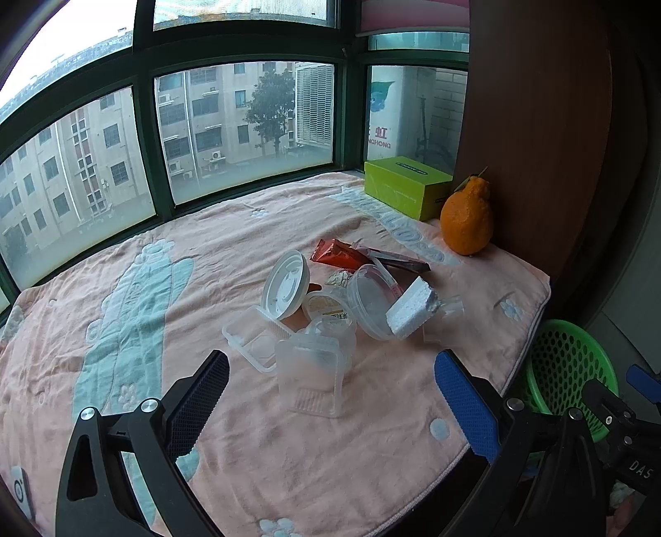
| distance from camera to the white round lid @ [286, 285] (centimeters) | 33.3 |
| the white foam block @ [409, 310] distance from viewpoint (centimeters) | 26.3 |
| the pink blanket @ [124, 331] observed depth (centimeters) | 29.2 |
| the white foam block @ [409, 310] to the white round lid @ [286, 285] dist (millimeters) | 161 |
